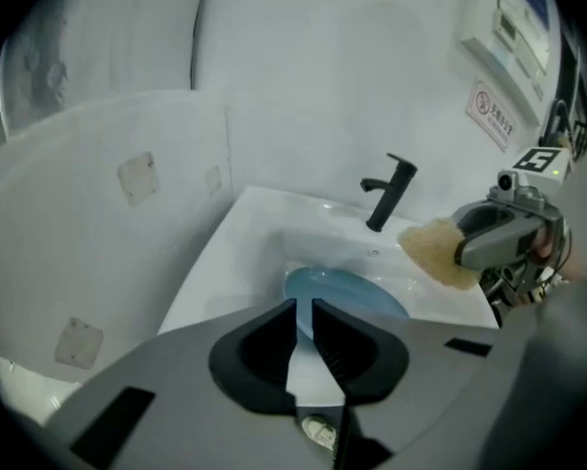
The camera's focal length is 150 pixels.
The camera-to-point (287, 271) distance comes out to 15 in.
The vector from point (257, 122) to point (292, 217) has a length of 9 in.
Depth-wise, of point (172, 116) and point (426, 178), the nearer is point (172, 116).
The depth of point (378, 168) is 13 in.
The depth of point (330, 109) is 10 in.
